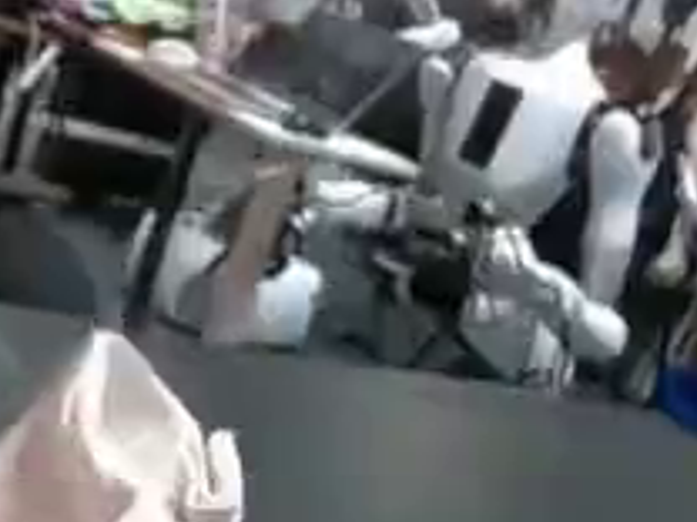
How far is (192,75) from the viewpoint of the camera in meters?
2.06

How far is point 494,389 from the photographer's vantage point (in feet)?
2.67

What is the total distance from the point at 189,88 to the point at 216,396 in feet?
4.68

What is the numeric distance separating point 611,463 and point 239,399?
0.27 meters

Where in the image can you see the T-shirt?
(65, 513)

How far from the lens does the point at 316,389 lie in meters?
0.69

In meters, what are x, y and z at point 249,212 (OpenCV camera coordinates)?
(-0.181, -0.085, 1.970)

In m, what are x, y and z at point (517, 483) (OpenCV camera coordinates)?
(0.096, 0.131, 0.669)

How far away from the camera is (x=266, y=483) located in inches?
21.59

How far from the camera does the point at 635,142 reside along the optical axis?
2.10 m

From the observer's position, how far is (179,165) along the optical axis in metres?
2.66

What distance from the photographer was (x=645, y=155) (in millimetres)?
2107

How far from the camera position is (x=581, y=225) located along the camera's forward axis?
2182mm
